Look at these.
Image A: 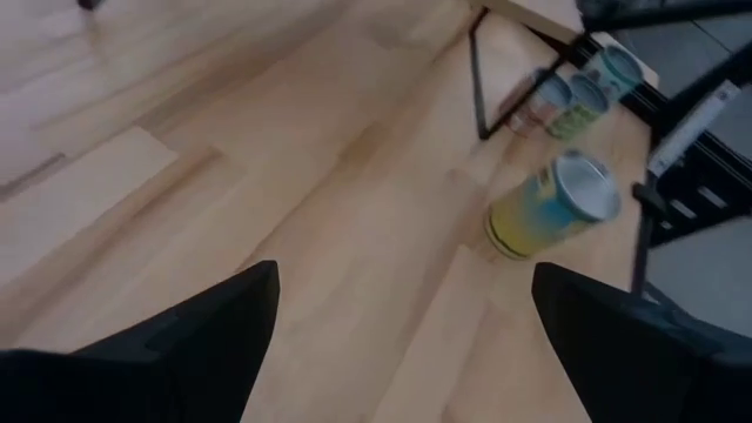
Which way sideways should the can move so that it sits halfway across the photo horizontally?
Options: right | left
left
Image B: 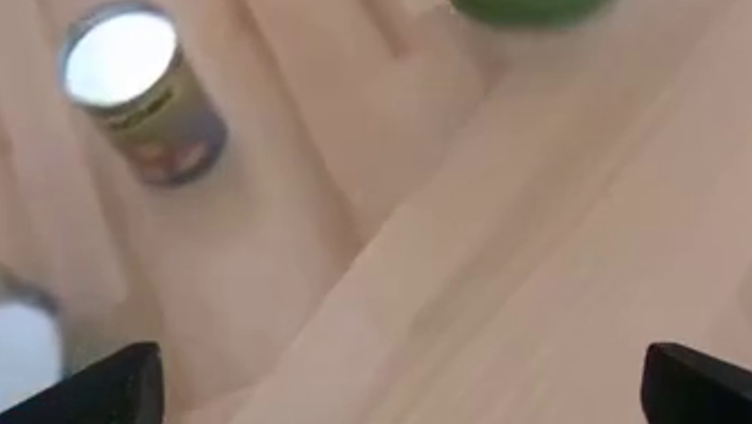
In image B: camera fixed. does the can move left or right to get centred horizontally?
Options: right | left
right
